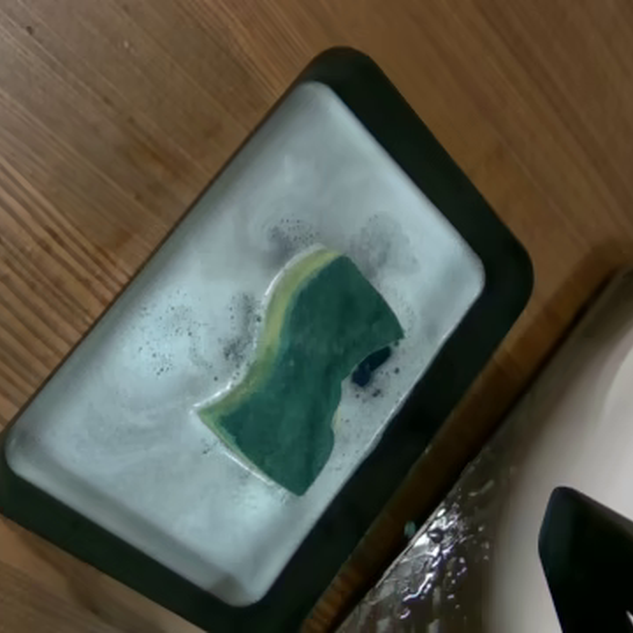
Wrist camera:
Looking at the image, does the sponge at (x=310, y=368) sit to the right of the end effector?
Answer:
yes
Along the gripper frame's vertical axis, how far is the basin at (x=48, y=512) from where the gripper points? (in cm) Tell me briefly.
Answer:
It's 14 centimetres down.
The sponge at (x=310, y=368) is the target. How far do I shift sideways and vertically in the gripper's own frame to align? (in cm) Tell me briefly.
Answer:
You'd move 3 centimetres to the right and 8 centimetres down.
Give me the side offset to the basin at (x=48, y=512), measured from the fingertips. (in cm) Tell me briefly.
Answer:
Best guess: 11 centimetres to the left.
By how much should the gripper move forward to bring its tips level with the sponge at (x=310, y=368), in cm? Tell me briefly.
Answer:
Something like 18 centimetres.
